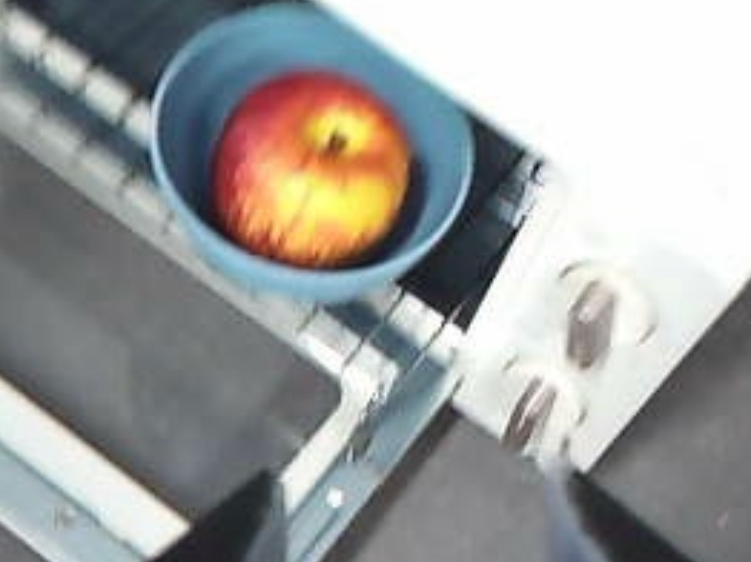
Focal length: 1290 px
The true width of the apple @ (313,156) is 68 millimetres.
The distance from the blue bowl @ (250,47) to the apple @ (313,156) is 62 millimetres.
